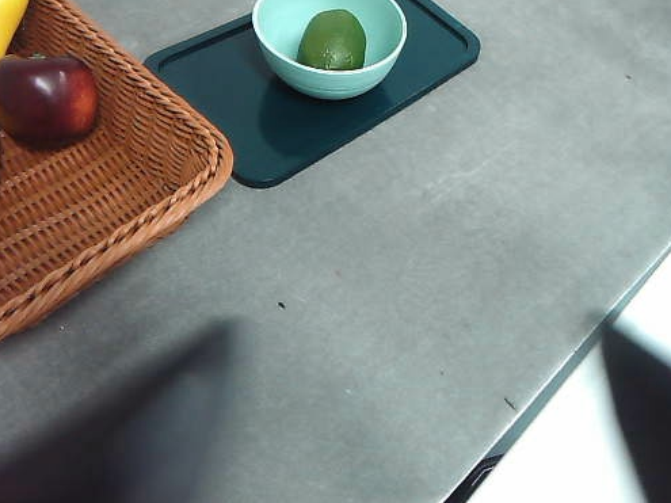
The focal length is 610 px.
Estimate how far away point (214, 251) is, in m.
0.422
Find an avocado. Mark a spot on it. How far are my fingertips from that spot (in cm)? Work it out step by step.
Where the fingertips would meet: at (421, 330), depth ≈ 12.3 cm
Avocado: at (332, 39), depth ≈ 50.2 cm
Forward = object depth − fingertip depth = 50.2 − 12.3 = 37.9 cm
Right of the fingertips ≈ -6.9 cm
Down from the fingertips ≈ -14.6 cm
Straight-line distance = √(forward² + right² + down²) = √(37.9² + (-6.9)² + (-14.6)²) = 41.2 cm
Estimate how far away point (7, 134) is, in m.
0.441
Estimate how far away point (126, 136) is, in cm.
44.3
